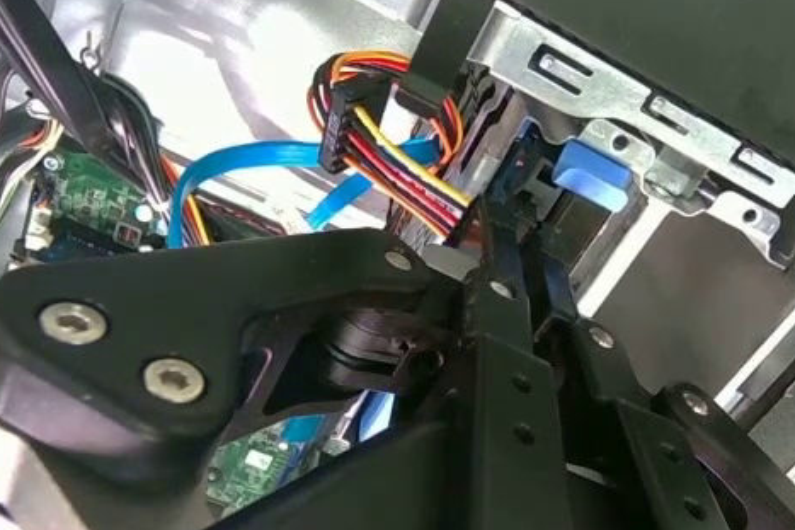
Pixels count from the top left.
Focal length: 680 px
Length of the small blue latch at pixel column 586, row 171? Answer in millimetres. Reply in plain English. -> A ruler laid along the small blue latch at pixel column 586, row 171 would read about 17mm.
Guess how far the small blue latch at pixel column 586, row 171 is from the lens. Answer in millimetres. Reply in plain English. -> The distance from the camera to the small blue latch at pixel column 586, row 171 comes out to 145mm.
